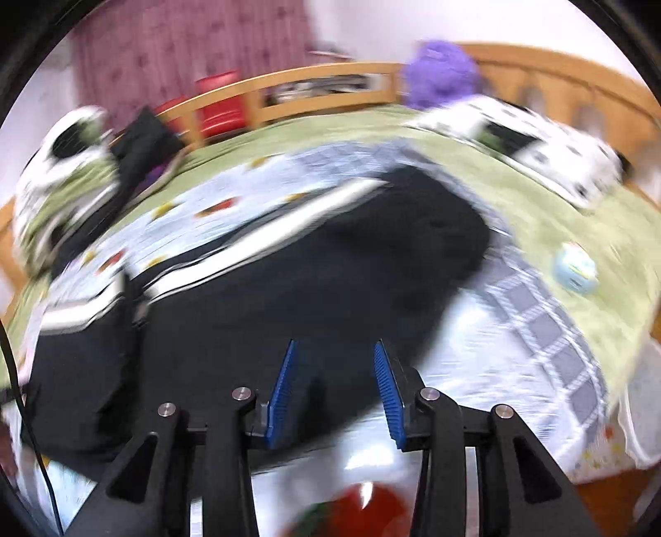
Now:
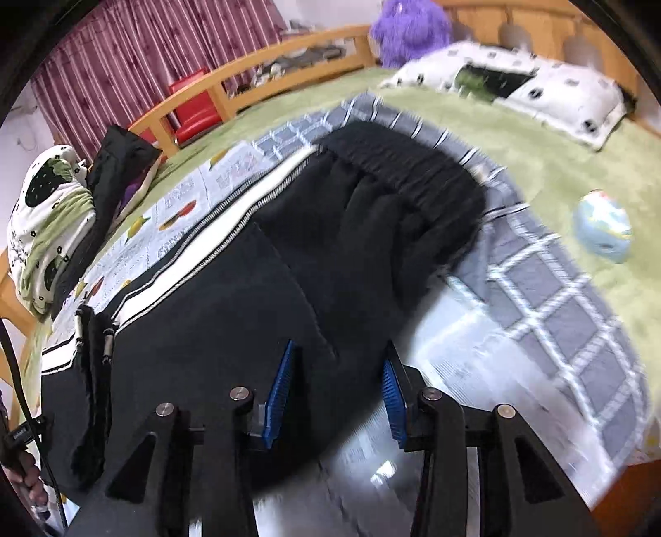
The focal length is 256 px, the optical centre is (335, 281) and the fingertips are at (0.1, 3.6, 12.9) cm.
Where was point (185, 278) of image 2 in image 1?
[240, 263]
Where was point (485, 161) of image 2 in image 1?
[492, 211]
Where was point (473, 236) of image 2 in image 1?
[477, 263]
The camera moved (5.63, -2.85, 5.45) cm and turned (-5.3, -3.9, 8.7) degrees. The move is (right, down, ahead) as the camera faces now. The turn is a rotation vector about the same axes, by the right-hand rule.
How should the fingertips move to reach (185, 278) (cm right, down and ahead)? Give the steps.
Match in image 1: (240, 263)
Lens distortion: too large to triangulate
Depth by eye ≈ 20.7 cm
Right of the camera ≈ -13.9 cm
Down from the camera ≈ -0.3 cm
From the fingertips = (right, down, depth) - fingertips = (-13.9, -0.3, 20.7) - (0.1, 3.6, 12.9) = (-14.0, -3.9, 7.8) cm
Between the fingers? no
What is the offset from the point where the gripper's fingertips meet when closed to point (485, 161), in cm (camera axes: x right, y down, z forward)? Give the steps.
Match in image 1: (492, 211)
Lens distortion: too large to triangulate
Depth by eye ≈ 17.3 cm
Right of the camera ≈ 12.8 cm
Down from the camera ≈ -10.2 cm
From the fingertips = (right, down, depth) - fingertips = (12.8, -10.2, 17.3) - (0.1, 3.6, 12.9) = (12.7, -13.8, 4.4) cm
Between the fingers? no
